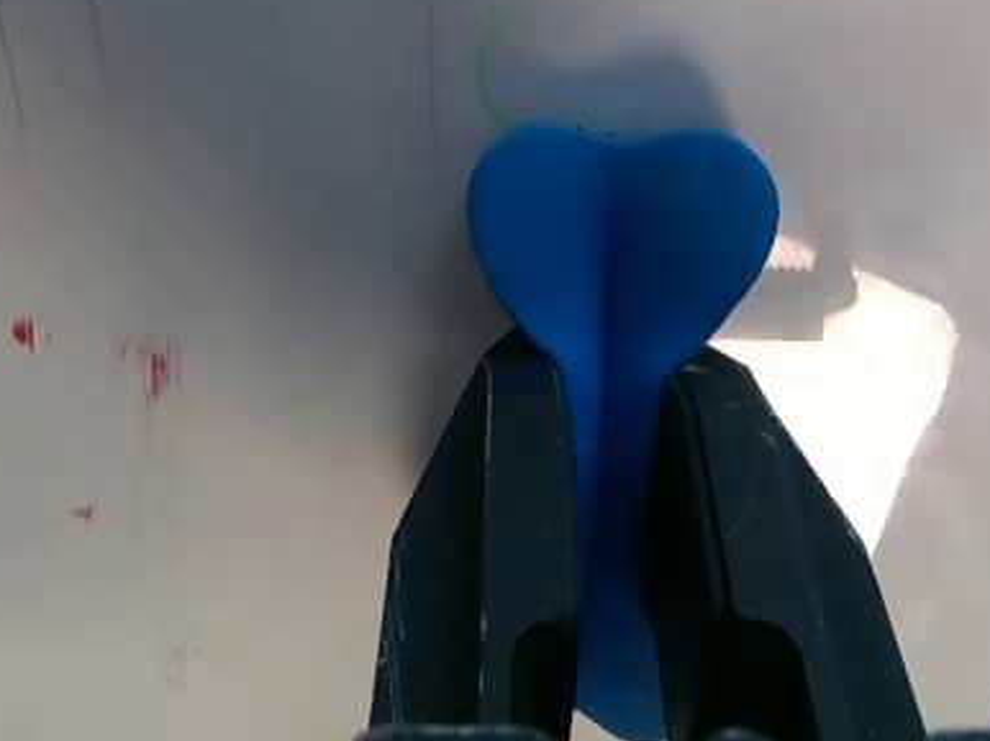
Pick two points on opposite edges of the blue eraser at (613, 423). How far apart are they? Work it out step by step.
Actual size ≈ 6.6 cm
Edges: (600, 723), (627, 136)
Size in pixels = sqrt((627 - 600)^2 + (723 - 136)^2) = 588 px
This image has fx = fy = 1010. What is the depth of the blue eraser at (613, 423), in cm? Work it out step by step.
Depth = focal length * actual size / size in pixels = 1010 * 6.6 / 588 = 11.3 cm
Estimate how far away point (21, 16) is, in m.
0.11
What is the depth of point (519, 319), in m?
0.11
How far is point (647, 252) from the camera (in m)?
0.11
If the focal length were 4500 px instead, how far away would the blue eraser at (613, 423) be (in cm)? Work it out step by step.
Depth = focal length * actual size / size in pixels = 4500 * 6.6 / 588 = 50.5 cm
